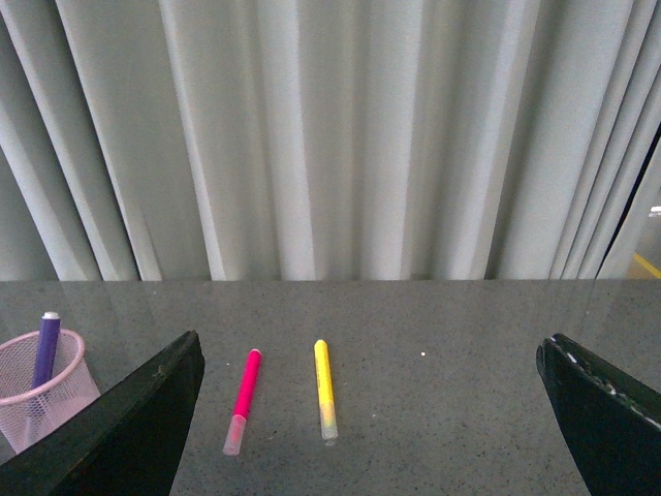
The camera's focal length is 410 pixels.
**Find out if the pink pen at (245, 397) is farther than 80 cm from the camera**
no

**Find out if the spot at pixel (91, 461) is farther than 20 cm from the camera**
no

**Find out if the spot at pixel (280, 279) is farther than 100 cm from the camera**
no

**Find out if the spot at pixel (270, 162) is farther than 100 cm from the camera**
no

